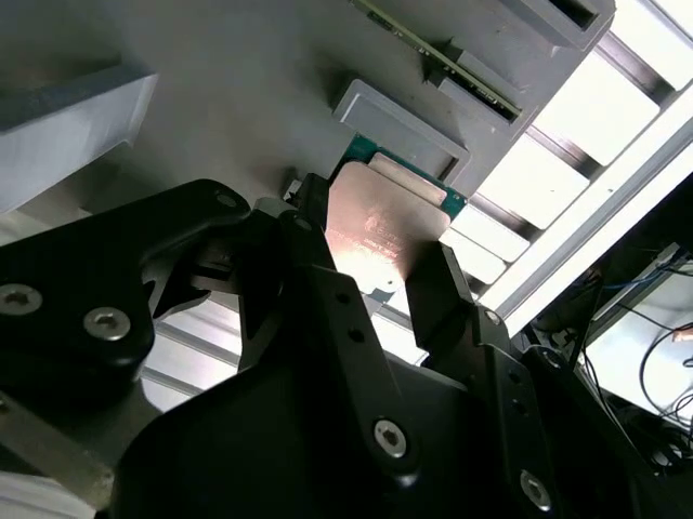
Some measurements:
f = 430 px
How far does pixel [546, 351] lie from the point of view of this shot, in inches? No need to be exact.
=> 4
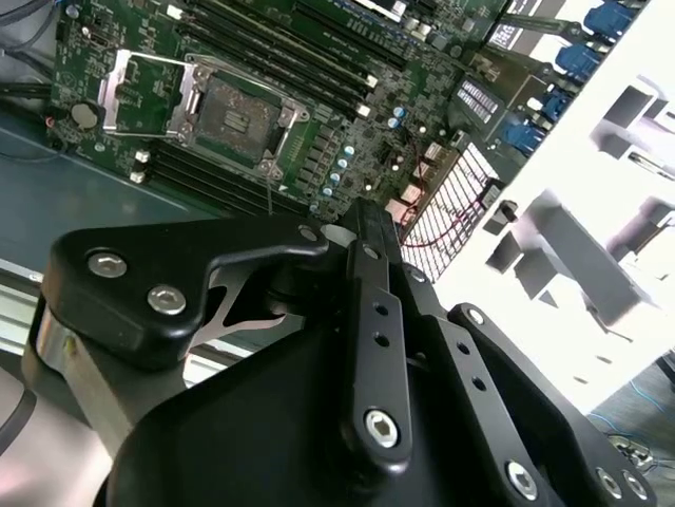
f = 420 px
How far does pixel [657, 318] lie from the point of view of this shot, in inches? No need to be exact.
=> 11
